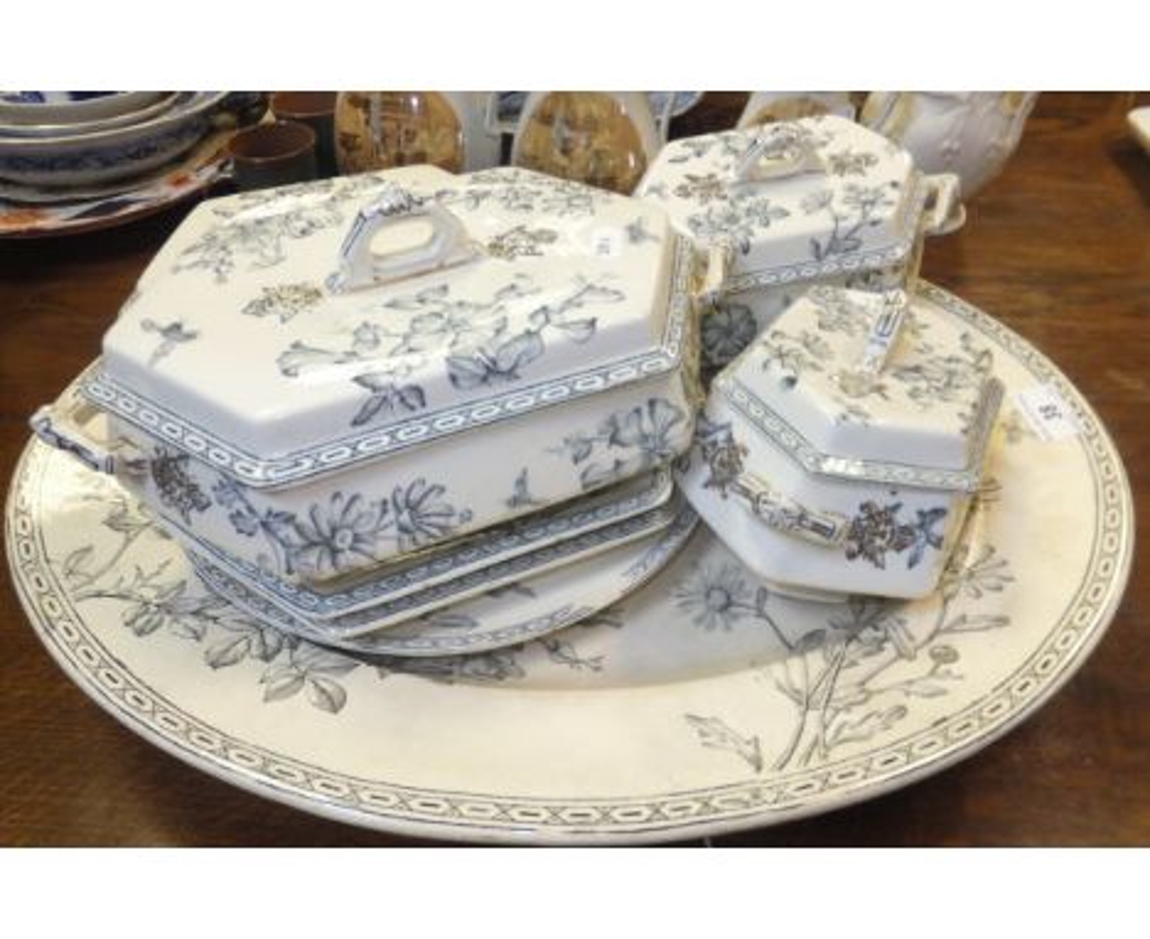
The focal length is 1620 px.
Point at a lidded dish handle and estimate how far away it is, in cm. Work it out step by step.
Position in the image: (770, 500)
Edge pixels: (704, 455), (839, 544)
Apparent size = sqrt((839 - 704)^2 + (544 - 455)^2) = 162 px
Real size ≈ 6.7 cm
Depth = focal length * real size / apparent size = 1620 * 6.7 / 162 = 67.0 cm
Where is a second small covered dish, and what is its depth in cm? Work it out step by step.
Position in the image: (846, 446)
Edge pixels: (755, 571), (939, 320)
Apparent size = sqrt((939 - 755)^2 + (571 - 320)^2) = 311 px
Real size ≈ 13.1 cm
Depth = focal length * real size / apparent size = 1620 * 13.1 / 311 = 68.2 cm
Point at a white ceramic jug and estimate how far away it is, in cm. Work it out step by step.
Position in the image: (954, 129)
Edge pixels: (861, 116), (1020, 136)
Apparent size = sqrt((1020 - 861)^2 + (136 - 116)^2) = 160 px
Real size ≈ 9.3 cm
Depth = focal length * real size / apparent size = 1620 * 9.3 / 160 = 94.2 cm
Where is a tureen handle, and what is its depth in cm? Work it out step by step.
Position in the image: (401, 259)
Edge pixels: (330, 278), (460, 222)
Apparent size = sqrt((460 - 330)^2 + (278 - 222)^2) = 142 px
Real size ≈ 5.7 cm
Depth = focal length * real size / apparent size = 1620 * 5.7 / 142 = 65.0 cm
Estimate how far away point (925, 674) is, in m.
0.665
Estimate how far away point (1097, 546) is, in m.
0.713
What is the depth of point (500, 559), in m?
0.677
